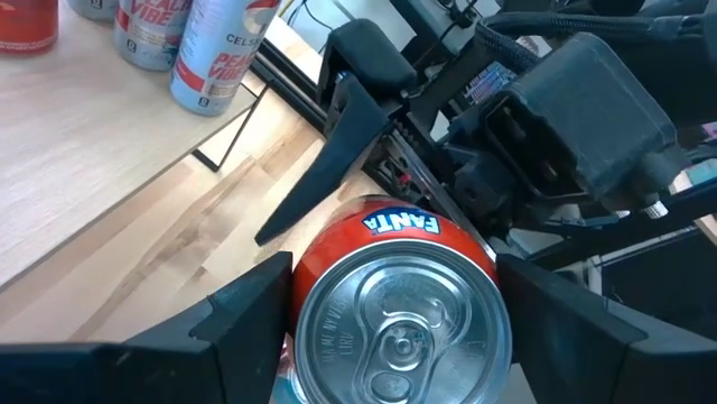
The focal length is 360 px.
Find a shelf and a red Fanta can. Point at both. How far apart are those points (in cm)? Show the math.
Shelf: at (78, 135), depth ≈ 27.4 cm
Red Fanta can: at (393, 310), depth ≈ 8.9 cm
Difference in the image plane ≈ 23.7 cm
Depth difference = 27.4 - 8.9 = 18.5 cm
Distance = sqrt(difference in the image plane^2 + depth difference^2) = sqrt(23.7^2 + 18.5^2) = 30.1 cm
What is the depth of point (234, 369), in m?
0.069
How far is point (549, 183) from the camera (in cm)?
14.4
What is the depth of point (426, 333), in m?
0.088
